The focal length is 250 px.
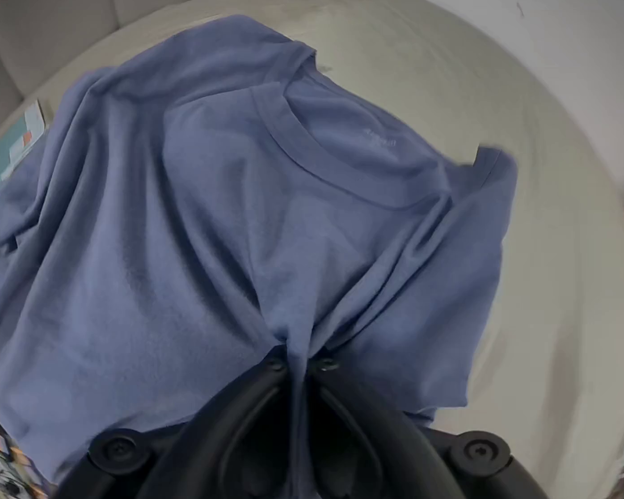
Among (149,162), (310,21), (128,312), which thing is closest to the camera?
(128,312)

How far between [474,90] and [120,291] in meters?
0.478

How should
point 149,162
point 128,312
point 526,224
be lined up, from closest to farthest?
1. point 128,312
2. point 149,162
3. point 526,224

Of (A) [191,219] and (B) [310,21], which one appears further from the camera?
(B) [310,21]

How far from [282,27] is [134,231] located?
30.5 centimetres

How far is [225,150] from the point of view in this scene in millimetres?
144

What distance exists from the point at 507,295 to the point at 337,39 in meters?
0.341

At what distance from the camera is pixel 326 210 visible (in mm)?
152

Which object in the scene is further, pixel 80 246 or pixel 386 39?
pixel 386 39

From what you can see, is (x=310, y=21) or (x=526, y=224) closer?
(x=526, y=224)

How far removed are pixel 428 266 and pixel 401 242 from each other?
25 mm

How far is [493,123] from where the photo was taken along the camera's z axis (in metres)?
0.257

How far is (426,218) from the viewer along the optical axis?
0.513ft

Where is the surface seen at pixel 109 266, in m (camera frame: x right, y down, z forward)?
(-0.123, 0.012, 0.123)

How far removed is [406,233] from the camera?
151 millimetres

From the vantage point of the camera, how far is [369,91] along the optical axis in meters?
0.213

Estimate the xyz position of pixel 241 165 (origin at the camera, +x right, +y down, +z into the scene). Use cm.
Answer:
(-4.3, -5.1, 14.4)

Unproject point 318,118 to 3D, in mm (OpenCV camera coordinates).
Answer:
(5, -95, 169)

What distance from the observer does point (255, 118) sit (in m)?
0.158

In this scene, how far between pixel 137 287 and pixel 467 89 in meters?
0.446

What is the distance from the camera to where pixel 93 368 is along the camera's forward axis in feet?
0.375

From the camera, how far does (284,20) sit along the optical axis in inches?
10.00

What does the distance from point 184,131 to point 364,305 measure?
0.159 meters
